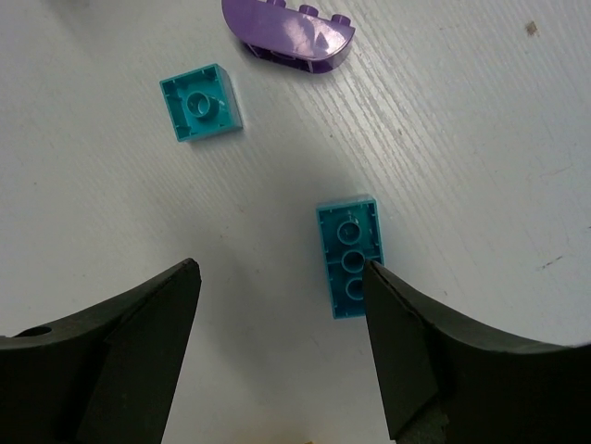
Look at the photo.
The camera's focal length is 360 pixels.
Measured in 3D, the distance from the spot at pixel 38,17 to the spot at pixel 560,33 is 11in.
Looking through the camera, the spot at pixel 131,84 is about 8in away.
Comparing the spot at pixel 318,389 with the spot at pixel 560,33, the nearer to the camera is the spot at pixel 560,33.
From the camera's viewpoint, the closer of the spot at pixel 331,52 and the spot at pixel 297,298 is the spot at pixel 331,52.
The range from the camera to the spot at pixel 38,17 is 8in.
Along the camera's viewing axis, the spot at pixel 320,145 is 8in out.
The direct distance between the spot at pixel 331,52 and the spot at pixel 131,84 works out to 5in.
